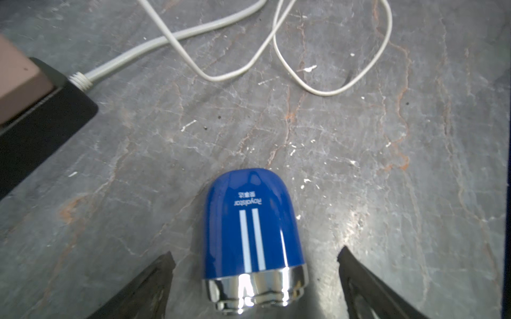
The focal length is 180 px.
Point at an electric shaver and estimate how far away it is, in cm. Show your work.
Pixel: (253, 234)
Endpoints: (204, 248), (298, 231)
Apparent size = √((298 - 204)² + (248 - 231)²) = 96 px
Actual size ≈ 5.2 cm
Depth = focal length · actual size / apparent size = 180 · 5.2 / 96 = 9.8 cm
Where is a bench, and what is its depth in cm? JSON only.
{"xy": [387, 165], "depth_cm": 14.7}
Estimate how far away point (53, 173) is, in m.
0.135
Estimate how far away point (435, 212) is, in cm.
13.4
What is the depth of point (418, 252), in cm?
12.3
